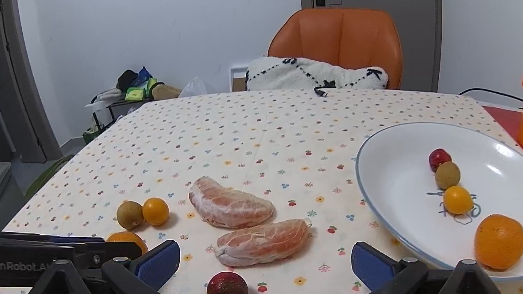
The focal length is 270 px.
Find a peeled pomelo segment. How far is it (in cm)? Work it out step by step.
Position in the image: (263, 243)
Edges: (215, 252), (308, 235)
Size in pixels = sqrt((308 - 215)^2 + (252 - 235)^2) = 95 px
True size ≈ 6.8 cm
Depth = focal length * true size / size in pixels = 270 * 6.8 / 95 = 19.3 cm
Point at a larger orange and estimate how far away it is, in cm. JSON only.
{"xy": [123, 235], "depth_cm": 18.4}
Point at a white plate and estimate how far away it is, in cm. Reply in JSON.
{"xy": [395, 177], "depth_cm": 23.7}
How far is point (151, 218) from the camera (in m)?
0.225
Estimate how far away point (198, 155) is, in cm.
33.4
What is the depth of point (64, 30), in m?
1.619
